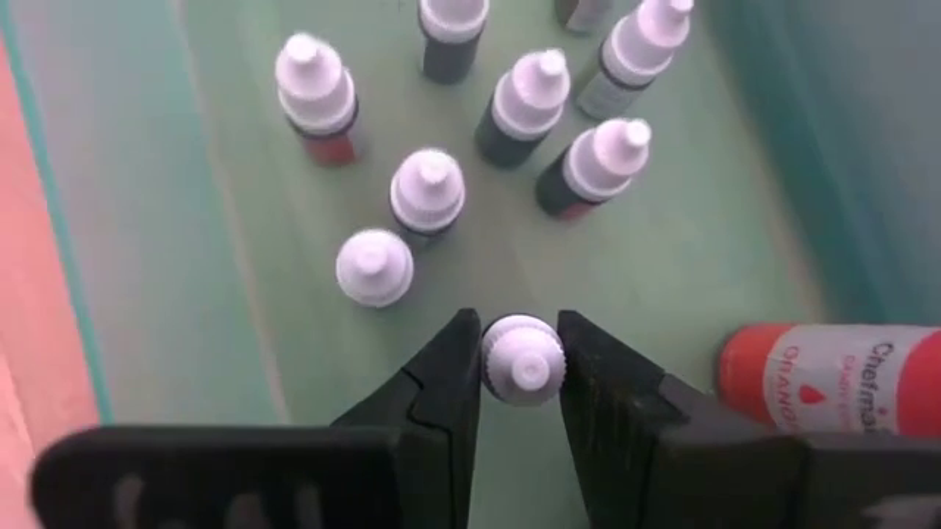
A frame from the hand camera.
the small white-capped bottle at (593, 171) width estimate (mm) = 17
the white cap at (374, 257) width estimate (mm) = 16
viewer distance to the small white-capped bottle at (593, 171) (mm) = 116
